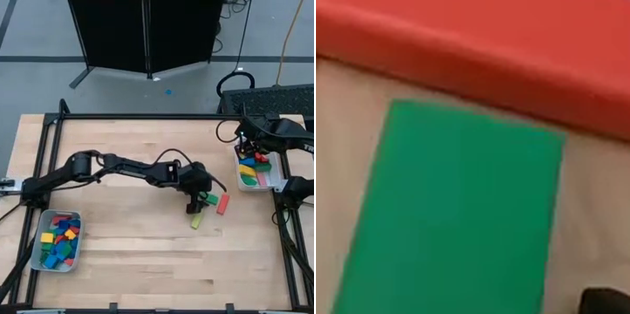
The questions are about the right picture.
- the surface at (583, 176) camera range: 12.3 cm.
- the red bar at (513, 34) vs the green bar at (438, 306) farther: The red bar.
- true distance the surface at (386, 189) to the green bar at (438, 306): 1.9 cm.
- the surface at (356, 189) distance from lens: 11.3 cm.
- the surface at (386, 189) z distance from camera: 10.0 cm.
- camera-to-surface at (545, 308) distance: 11.1 cm.
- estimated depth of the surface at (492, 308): 9.5 cm.
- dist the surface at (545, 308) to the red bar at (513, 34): 4.5 cm.
